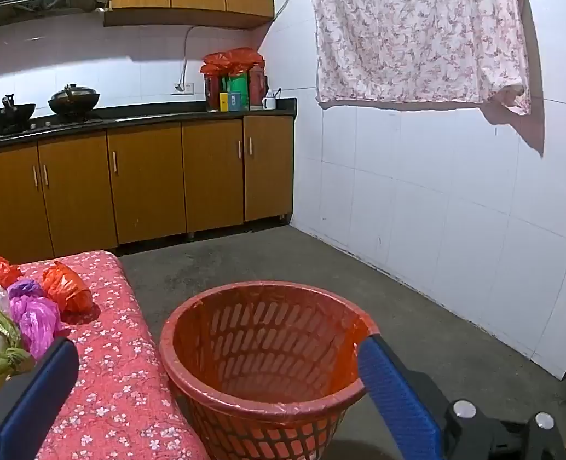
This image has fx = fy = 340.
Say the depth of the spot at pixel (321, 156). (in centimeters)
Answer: Estimated at 195.3 centimeters.
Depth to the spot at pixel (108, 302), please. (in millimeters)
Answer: Roughly 437 millimeters.
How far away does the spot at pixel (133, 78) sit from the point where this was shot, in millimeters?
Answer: It's 1944 millimeters away.
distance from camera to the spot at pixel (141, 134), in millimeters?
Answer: 1615 millimeters from the camera.
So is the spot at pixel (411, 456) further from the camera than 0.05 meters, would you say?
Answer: Yep
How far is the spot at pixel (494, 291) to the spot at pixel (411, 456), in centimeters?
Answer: Best guess: 136.8 centimeters.
